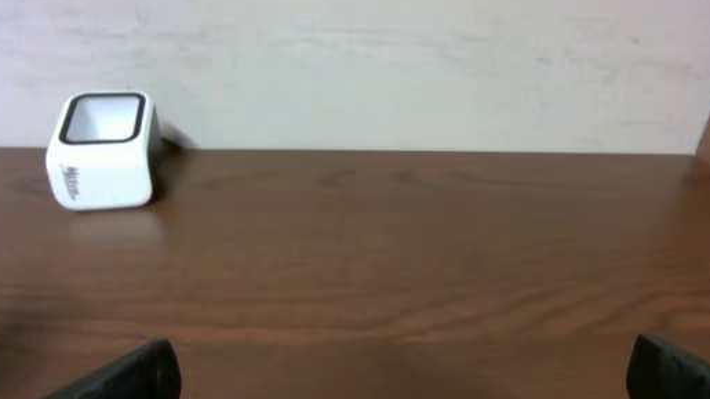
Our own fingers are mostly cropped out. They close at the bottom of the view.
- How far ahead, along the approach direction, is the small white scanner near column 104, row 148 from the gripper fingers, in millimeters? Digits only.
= 339
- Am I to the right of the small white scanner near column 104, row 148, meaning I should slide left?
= Yes.
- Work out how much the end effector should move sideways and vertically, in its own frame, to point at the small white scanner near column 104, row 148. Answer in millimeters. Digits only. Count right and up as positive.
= (-281, -46)
